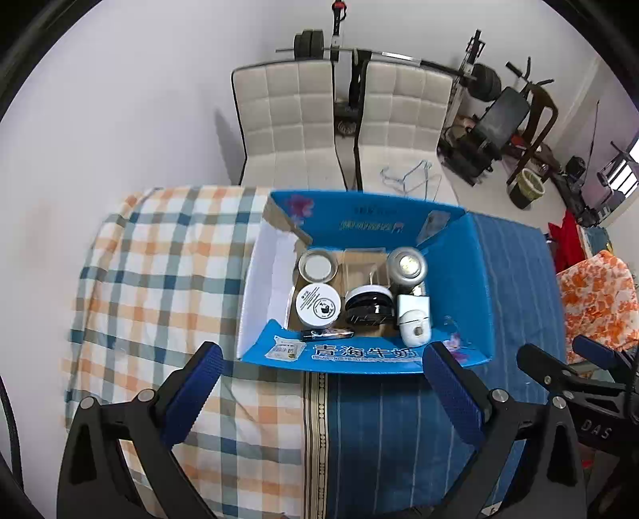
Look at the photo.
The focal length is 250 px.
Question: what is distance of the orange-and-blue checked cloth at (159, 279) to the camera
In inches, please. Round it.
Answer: approx. 16 inches

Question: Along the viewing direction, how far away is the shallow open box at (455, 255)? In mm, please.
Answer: approx. 361 millimetres

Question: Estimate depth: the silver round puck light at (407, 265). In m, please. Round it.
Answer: approx. 0.37 metres

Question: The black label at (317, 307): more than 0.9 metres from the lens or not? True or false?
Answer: false

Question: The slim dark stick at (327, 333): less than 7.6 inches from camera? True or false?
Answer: false

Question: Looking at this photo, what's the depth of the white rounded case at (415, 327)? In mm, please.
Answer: approx. 328 millimetres

